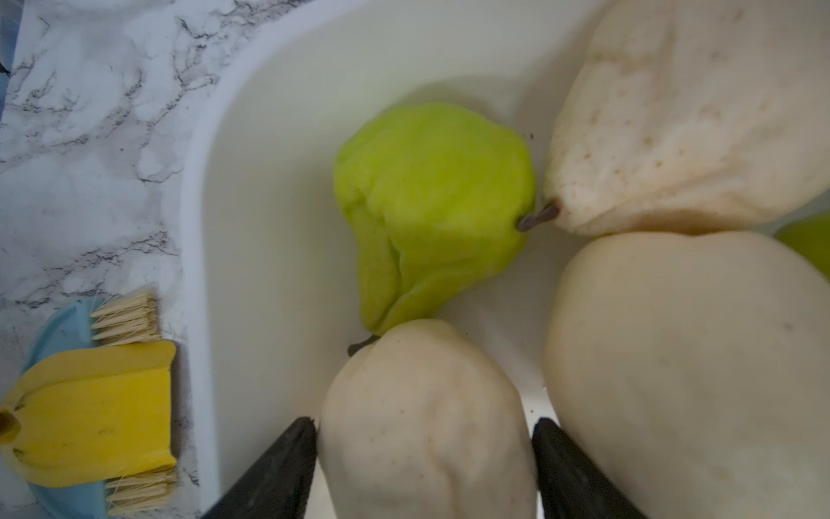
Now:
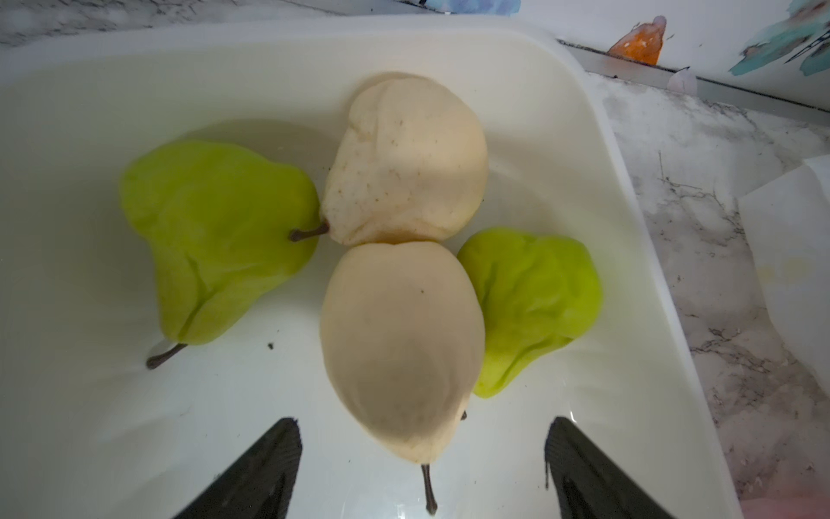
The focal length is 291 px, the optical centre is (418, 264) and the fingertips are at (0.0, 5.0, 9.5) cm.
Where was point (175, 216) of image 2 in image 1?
[385, 196]
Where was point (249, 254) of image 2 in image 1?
[461, 244]
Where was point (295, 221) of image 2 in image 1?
[517, 201]
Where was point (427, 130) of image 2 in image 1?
[802, 20]
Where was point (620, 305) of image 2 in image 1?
out of view
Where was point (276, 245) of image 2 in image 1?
[494, 234]
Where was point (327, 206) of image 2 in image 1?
[563, 179]
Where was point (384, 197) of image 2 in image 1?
[674, 158]
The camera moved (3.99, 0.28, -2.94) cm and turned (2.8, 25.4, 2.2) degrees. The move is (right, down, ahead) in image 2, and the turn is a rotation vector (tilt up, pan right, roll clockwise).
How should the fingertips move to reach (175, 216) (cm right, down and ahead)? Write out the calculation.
In image 1: (385, 196)
Lens distortion: small
With the camera's turn undone = (385, 196) rotated by (-2.8, -25.4, -2.2) degrees = (235, 205)
Parallax in x = 235 − 175 = 60 px
Pixels from centre = 235 − 418 = -183 px
Depth = (focal length × move right − pixels from centre × move ahead) / parallax = (291 × 3.99 − (-183) × (-2.94)) / 60 = (1161.09 − 538.02) / 60 = 623.07 / 60 = 10.4 cm
Right of the camera = (x − centre x) × depth / focal length = (175 − 418) × 10.4 / 291 = -8.7 cm
Down from the camera = (y − centre y) × depth / focal length = (216 − 264) × 10.4 / 291 = -1.7 cm
Offset = (right, down, depth) − fingertips = (-8.7, -1.7, 10.4) − (0.0, 5.0, 9.5) = (-8.7, -6.7, 0.9) cm
Between the fingers? no
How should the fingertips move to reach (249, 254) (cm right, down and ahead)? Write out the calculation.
In image 1: (461, 244)
Lens distortion: small
With the camera's turn undone = (461, 244) rotated by (-2.8, -25.4, -2.2) degrees = (329, 259)
Parallax in x = 329 − 249 = 80 px
Pixels from centre = 329 − 418 = -89 px
Depth = (focal length × move right − pixels from centre × move ahead) / parallax = (291 × 3.99 − (-89) × (-2.94)) / 80 = (1161.09 − 261.66) / 80 = 899.43 / 80 = 11.2 cm
Right of the camera = (x − centre x) × depth / focal length = (249 − 418) × 11.2 / 291 = -6.5 cm
Down from the camera = (y − centre y) × depth / focal length = (254 − 264) × 11.2 / 291 = -0.4 cm
Offset = (right, down, depth) − fingertips = (-6.5, -0.4, 11.2) − (0.0, 5.0, 9.5) = (-6.5, -5.4, 1.7) cm
Between the fingers? no
